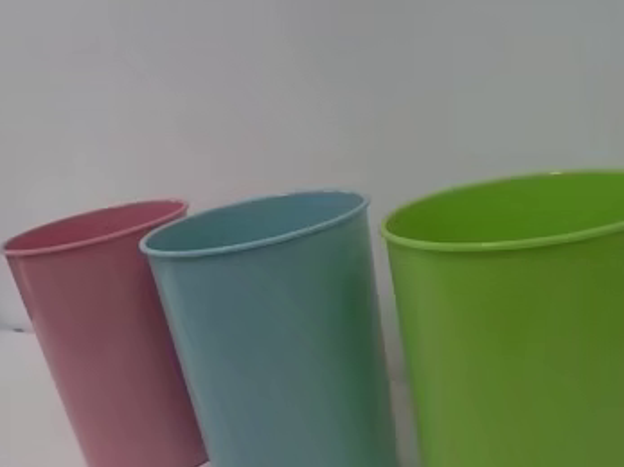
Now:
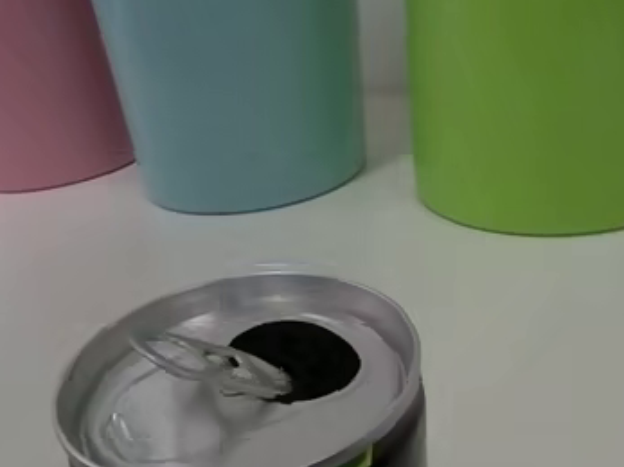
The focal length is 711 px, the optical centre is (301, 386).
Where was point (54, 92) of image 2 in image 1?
[156, 414]
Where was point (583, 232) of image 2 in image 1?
out of view
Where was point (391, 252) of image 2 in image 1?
out of view
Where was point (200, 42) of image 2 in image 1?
[260, 422]
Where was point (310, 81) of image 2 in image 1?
[346, 441]
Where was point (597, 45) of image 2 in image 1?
out of view
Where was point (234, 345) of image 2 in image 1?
out of view
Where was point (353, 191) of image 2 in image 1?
out of view
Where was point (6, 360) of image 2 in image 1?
out of view
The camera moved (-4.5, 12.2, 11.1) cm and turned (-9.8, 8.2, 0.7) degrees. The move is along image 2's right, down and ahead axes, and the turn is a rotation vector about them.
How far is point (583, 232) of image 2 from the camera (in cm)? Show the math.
Same point in image 1: out of view, so can't triangulate
Estimated depth ≈ 33.8 cm
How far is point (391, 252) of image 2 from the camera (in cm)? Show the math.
Same point in image 1: out of view, so can't triangulate
Estimated depth ≈ 35.1 cm
